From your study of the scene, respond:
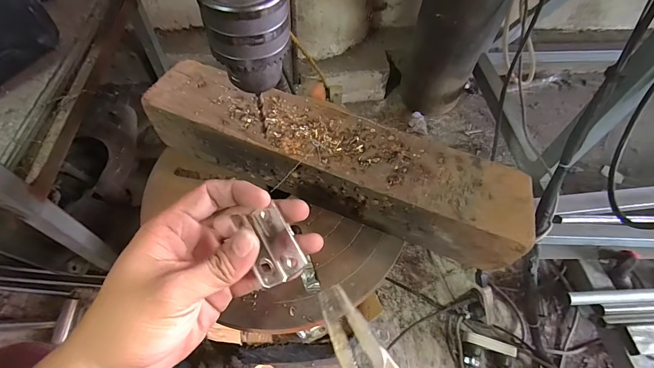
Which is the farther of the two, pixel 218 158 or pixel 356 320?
pixel 218 158

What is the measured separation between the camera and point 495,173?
1.110 feet

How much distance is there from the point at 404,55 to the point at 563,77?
0.653 meters

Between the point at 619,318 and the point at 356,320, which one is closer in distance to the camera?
the point at 356,320

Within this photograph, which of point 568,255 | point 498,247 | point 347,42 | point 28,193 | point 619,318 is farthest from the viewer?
point 347,42

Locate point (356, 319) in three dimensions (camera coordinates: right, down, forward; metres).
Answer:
(0.020, 0.092, 0.231)

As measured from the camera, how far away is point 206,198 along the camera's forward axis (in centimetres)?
25.7

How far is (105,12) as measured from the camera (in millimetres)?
829

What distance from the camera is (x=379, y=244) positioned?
0.381 metres

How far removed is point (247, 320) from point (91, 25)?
850 mm

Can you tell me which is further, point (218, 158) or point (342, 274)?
point (218, 158)

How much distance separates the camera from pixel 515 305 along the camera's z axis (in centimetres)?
87.0

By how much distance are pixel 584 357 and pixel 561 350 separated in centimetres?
5.4

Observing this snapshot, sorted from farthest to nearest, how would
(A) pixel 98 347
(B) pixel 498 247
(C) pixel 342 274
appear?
(C) pixel 342 274, (B) pixel 498 247, (A) pixel 98 347

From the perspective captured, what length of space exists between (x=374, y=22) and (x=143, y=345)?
122.1cm

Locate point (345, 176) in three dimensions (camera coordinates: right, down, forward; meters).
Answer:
(0.018, -0.007, 0.330)

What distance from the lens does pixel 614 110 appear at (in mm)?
672

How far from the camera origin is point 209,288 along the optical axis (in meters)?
0.223

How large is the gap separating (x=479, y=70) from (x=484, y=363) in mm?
938

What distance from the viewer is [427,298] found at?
0.876m

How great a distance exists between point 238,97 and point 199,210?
165 millimetres

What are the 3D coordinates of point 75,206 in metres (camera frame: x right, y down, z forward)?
(-0.585, 0.053, 0.792)

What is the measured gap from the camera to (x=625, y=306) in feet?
2.261
